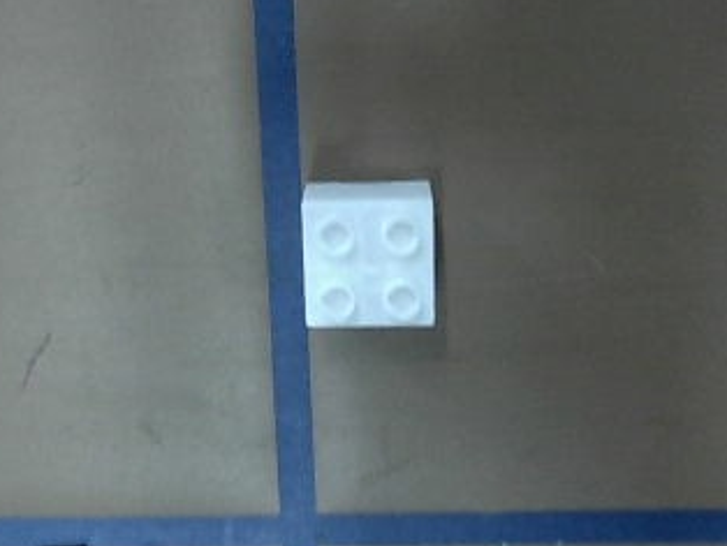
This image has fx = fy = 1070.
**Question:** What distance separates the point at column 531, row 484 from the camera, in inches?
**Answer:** 11.8

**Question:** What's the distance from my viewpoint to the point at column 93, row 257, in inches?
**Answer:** 11.2

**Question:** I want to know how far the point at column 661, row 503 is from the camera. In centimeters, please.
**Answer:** 29.9

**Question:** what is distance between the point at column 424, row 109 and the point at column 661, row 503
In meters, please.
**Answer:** 0.125

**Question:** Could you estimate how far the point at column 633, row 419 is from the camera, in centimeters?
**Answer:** 29.2

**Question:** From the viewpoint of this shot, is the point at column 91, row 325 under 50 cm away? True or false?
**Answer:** True.

